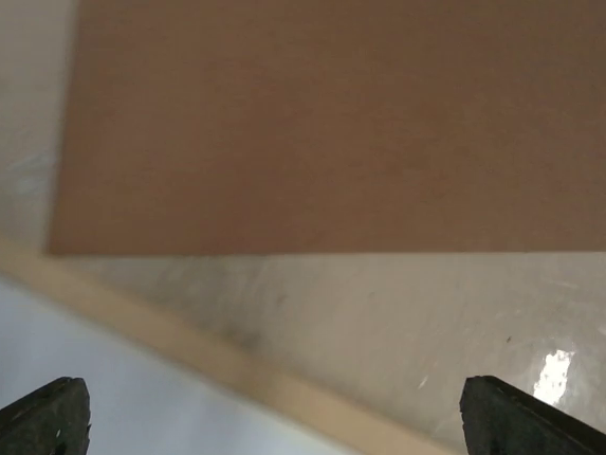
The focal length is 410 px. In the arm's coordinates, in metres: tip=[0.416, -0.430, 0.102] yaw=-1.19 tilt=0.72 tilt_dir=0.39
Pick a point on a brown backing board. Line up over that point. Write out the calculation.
Brown backing board: at (248, 126)
Where the gripper would land: (277, 388)
Gap right in the image ≈ -0.012 m
Gap up in the image ≈ 0.120 m
Image right, in the arm's axes = (cos(yaw), sin(yaw)) = (cos(-1.19), sin(-1.19)) = (0.372, -0.928)
Image up, in the arm's axes = (-sin(yaw), cos(yaw)) = (0.928, 0.372)
Move = gap right · image right + gap up · image up = -0.012 · (0.372, -0.928) + 0.120 · (0.928, 0.372) = (0.107, 0.056) m
Goal = tip + move = (0.416, -0.430) + (0.107, 0.056) = (0.523, -0.374) m
Length of the move = √(0.107² + 0.056²) = 0.121 m
Lined up to begin with (within 0.02 m)? 0.121 ≥ 0.02, so no
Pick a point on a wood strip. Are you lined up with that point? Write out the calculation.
Wood strip: at (367, 433)
Where the gripper would land: (277, 388)
Gap right in the image ≈ 0.037 m
Gap up in the image ≈ -0.018 m
Image right, in the arm's axes = (cos(yaw), sin(yaw)) = (cos(-1.19), sin(-1.19)) = (0.372, -0.928)
Image up, in the arm's axes = (-sin(yaw), cos(yaw)) = (0.928, 0.372)
Move = gap right · image right + gap up · image up = 0.037 · (0.372, -0.928) + (-0.018) · (0.928, 0.372) = (-0.003, -0.041) m
Goal = tip + move = (0.416, -0.430) + (-0.003, -0.041) = (0.413, -0.471) m
Length of the move = √((-0.003)² + (-0.041)²) = 0.041 m
Lined up (within 0.02 m)? 0.041 ≥ 0.02, so no
